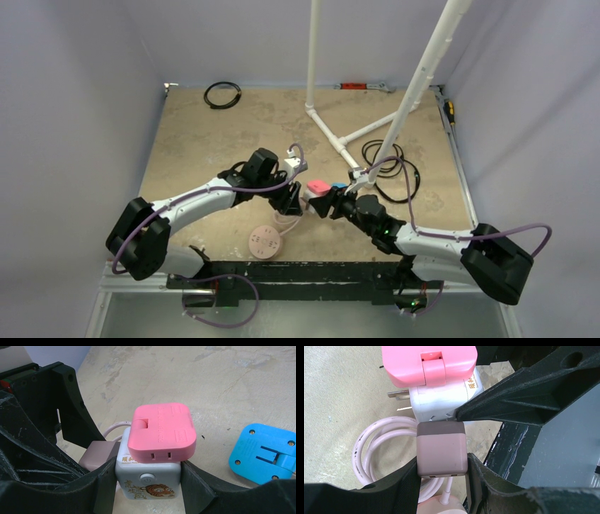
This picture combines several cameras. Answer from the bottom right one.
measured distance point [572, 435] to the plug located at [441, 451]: 493mm
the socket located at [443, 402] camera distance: 110mm
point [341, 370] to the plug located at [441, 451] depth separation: 52mm
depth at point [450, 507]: 205mm
